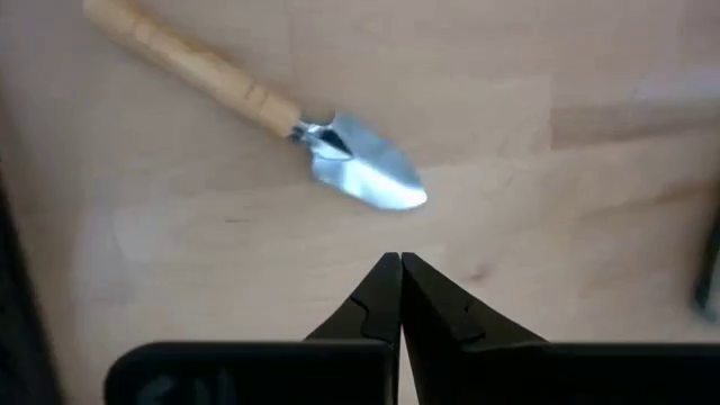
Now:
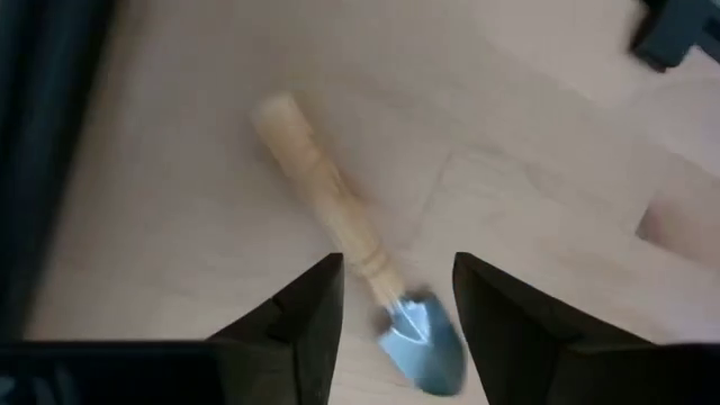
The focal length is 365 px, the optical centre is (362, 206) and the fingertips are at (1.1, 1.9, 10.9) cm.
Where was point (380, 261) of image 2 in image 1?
[262, 92]
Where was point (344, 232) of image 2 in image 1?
[209, 73]
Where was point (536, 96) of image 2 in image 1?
out of view
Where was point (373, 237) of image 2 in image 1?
[244, 74]
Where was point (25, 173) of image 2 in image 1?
out of view
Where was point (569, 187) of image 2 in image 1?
out of view
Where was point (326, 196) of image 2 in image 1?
[177, 52]
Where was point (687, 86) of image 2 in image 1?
out of view
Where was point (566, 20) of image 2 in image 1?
out of view
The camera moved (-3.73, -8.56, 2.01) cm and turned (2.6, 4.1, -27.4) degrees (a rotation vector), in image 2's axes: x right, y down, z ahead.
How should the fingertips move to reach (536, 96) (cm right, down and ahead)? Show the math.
In image 1: out of view, so can't triangulate
Depth by eye: about 16.6 cm
Right of the camera = (x - centre x) * depth / focal length = (536 - 362) * 16.6 / 365 = 7.9 cm
Down from the camera = (y - centre y) * depth / focal length = (96 - 206) * 16.6 / 365 = -5.0 cm
Offset = (right, down, depth) - fingertips = (7.9, -5.0, 16.6) - (1.1, 1.9, 10.9) = (6.8, -6.9, 5.7) cm
Between the fingers? no
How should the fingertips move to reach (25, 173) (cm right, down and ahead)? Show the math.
In image 1: out of view, so can't triangulate
Depth by eye: about 11.3 cm
Right of the camera: about -10.6 cm
Down from the camera: about -1.0 cm
Offset = (right, down, depth) - fingertips = (-10.6, -1.0, 11.3) - (1.1, 1.9, 10.9) = (-11.7, -2.9, 0.4) cm
Between the fingers? no
